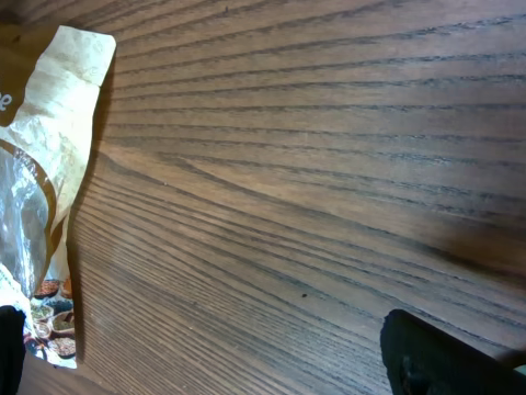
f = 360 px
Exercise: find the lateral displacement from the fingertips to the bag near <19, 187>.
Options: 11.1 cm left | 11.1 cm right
11.1 cm left

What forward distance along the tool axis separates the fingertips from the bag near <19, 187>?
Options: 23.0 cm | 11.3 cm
11.3 cm

